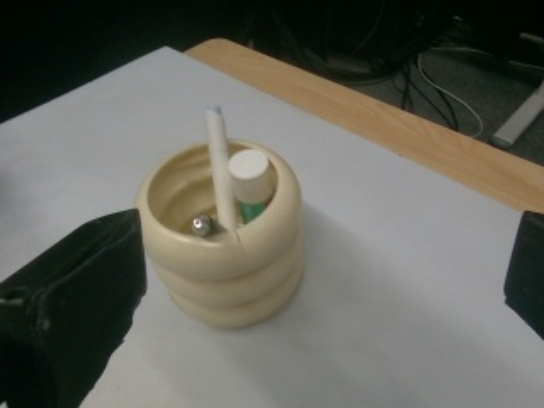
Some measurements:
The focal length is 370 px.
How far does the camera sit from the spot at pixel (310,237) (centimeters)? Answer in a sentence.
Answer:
The spot at pixel (310,237) sits 31.1cm from the camera.
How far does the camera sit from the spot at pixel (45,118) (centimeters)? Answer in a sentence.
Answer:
The spot at pixel (45,118) sits 46.0cm from the camera.
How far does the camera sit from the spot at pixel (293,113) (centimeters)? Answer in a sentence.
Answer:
The spot at pixel (293,113) sits 42.7cm from the camera.
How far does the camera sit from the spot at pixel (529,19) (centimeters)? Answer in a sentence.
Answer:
The spot at pixel (529,19) sits 135.6cm from the camera.
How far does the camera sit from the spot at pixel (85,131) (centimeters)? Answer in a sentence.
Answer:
The spot at pixel (85,131) sits 43.4cm from the camera.
